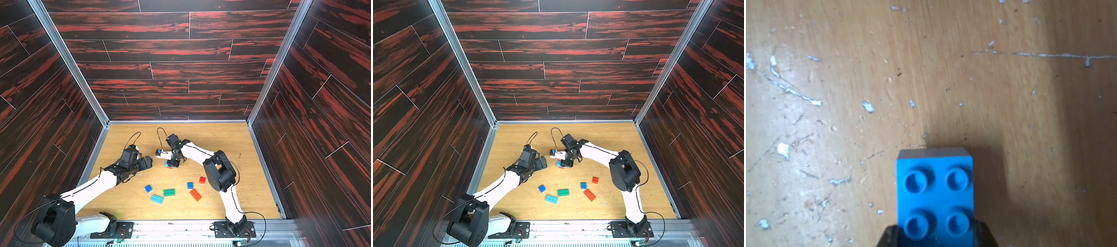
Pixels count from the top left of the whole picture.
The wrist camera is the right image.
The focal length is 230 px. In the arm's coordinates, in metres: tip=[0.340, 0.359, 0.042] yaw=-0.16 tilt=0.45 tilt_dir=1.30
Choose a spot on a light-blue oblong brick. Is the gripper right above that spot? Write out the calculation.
Light-blue oblong brick: at (935, 189)
Where the gripper would land: (929, 238)
Error right in the image ≈ 0.001 m
Error up in the image ≈ 0.023 m
Image right, in the arm's axes = (cos(yaw), sin(yaw)) = (cos(-0.16), sin(-0.16)) = (0.987, -0.159)
Image up, in the arm's axes = (-sin(yaw), cos(yaw)) = (0.159, 0.987)
Move = error right × image right + error up × image up = 0.001 × (0.987, -0.159) + 0.023 × (0.159, 0.987) = (0.005, 0.023) m
Target = tip + move = (0.340, 0.359) + (0.005, 0.023) = (0.345, 0.382) m
Length of the move = √(0.005² + 0.023²) = 0.024 m
Lined up (within 0.02 m)? 0.024 ≥ 0.02, so no
